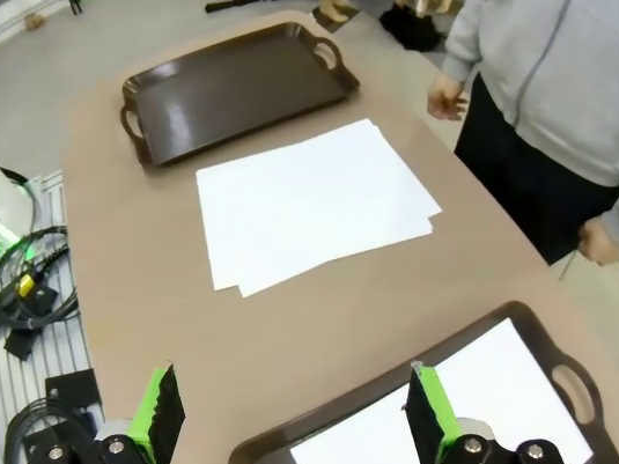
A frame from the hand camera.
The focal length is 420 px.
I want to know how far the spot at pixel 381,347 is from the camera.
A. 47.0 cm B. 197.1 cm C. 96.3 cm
A
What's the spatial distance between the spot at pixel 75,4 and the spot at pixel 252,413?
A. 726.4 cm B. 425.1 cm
B
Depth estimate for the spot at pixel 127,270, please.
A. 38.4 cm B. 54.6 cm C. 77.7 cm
B
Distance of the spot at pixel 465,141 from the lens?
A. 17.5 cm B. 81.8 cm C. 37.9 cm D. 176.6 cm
B
